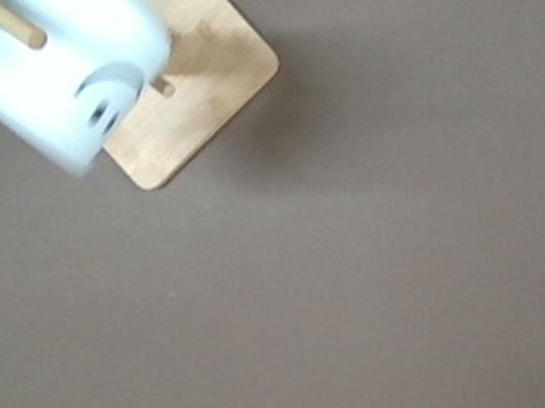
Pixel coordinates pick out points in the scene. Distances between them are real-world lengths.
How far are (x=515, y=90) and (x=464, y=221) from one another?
11.2cm

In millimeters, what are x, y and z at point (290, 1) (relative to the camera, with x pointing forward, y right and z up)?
(676, 17, 164)

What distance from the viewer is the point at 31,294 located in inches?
28.94

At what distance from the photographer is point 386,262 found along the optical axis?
661 mm

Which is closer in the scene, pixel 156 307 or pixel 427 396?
pixel 427 396

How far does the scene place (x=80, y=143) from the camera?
16.51 inches

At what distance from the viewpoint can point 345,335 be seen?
26.38 inches

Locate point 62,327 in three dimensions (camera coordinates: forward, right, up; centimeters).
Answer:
(72.9, -18.7, -11.3)

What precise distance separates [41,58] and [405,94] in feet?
1.120

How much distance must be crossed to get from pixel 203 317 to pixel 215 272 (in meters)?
0.041

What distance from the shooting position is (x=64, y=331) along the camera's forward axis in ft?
2.390

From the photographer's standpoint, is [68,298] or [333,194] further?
[68,298]

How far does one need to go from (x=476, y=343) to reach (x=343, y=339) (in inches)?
4.45

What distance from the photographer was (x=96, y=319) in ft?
2.366

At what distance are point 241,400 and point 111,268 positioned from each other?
0.538 ft

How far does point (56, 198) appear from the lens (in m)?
0.727

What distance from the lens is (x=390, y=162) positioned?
65.9cm

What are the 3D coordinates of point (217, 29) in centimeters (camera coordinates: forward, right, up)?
(68.2, -4.3, 14.1)

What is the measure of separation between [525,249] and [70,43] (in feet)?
1.317

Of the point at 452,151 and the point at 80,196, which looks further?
the point at 80,196

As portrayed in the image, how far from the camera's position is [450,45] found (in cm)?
64.7
